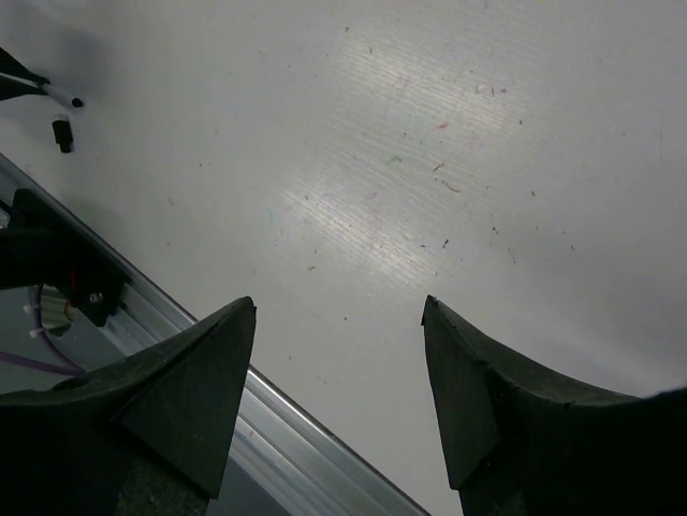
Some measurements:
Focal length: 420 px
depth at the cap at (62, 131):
45cm.
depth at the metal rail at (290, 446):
36cm.
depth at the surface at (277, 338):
36cm.
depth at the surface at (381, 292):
31cm.
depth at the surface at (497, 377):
8cm.
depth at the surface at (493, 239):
27cm.
